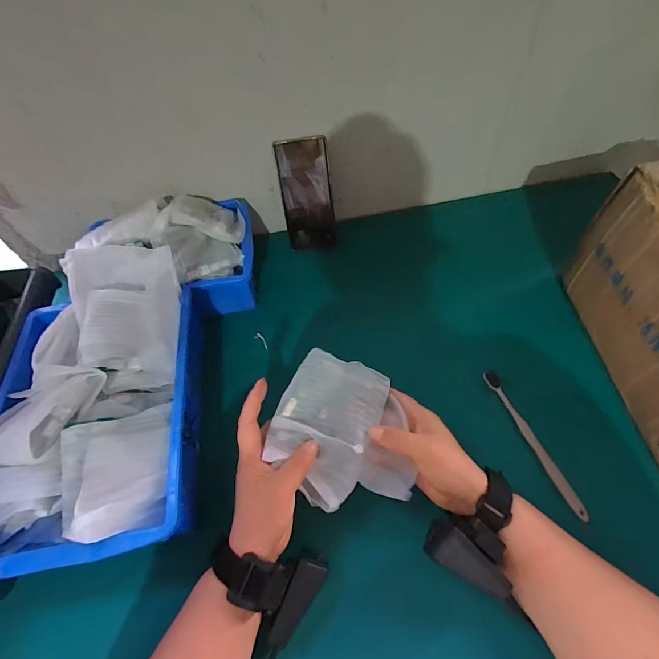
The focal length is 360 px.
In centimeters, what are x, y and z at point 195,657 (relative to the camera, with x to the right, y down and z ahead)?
(-9.9, 24.2, 27.0)

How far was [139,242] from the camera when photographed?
0.49m

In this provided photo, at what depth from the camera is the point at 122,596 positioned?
0.36 m

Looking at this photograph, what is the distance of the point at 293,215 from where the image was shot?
564 mm

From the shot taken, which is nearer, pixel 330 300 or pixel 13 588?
pixel 13 588

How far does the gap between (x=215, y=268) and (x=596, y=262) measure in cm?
47.8

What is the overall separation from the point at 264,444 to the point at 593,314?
0.42m

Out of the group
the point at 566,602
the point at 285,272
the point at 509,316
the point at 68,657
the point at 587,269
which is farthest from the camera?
the point at 285,272

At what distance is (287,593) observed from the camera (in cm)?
31.4

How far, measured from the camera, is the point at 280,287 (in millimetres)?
549

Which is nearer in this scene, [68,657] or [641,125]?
[68,657]

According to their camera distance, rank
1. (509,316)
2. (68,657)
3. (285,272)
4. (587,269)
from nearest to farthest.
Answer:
(68,657) → (587,269) → (509,316) → (285,272)

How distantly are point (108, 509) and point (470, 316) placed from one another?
47.4 centimetres

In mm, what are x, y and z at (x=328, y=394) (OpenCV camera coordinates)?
(-1, 66, 372)

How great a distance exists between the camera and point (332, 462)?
344mm

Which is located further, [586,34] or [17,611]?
[586,34]

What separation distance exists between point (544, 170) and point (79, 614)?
2.852ft

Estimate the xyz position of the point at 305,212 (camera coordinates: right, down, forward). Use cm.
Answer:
(-3.7, -18.1, 56.4)

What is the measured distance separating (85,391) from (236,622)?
9.70 inches

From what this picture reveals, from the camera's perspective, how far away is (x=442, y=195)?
0.62 metres

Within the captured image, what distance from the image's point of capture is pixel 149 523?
324mm

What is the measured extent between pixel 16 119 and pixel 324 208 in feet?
1.34

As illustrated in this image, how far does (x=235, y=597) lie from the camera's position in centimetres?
28.2
